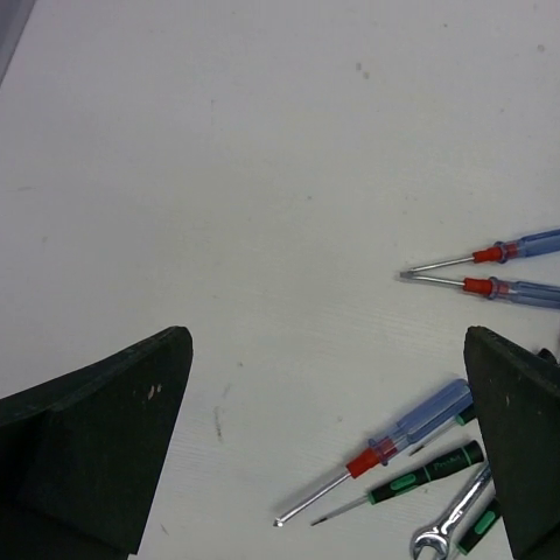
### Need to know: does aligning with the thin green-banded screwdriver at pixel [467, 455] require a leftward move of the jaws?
Nope.

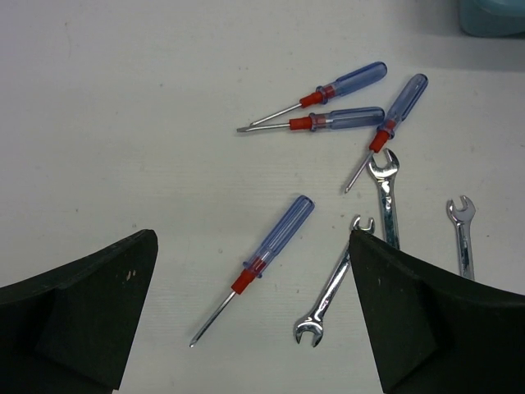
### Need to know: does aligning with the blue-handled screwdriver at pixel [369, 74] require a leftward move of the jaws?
Nope.

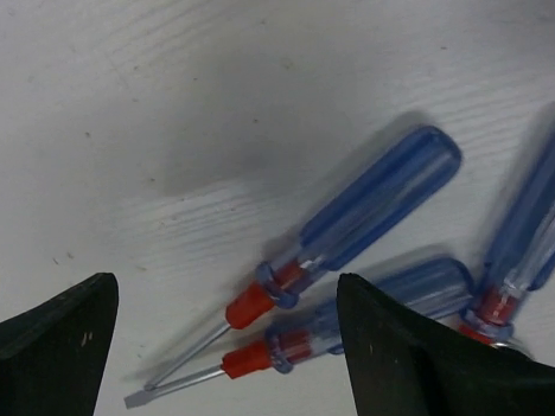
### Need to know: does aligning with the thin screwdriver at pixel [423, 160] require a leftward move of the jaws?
Nope.

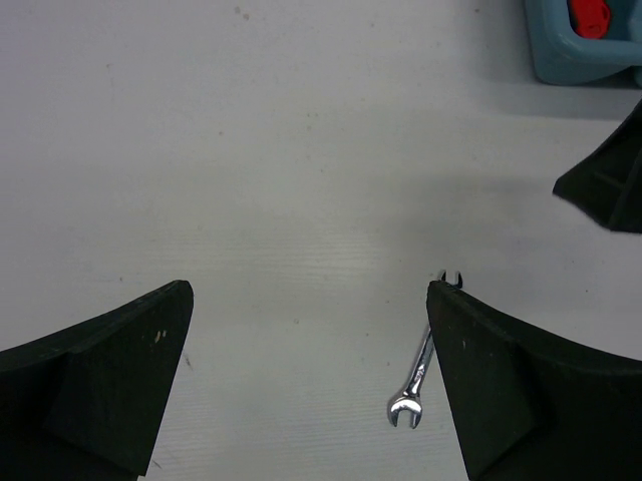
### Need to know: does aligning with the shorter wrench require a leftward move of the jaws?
Nope.

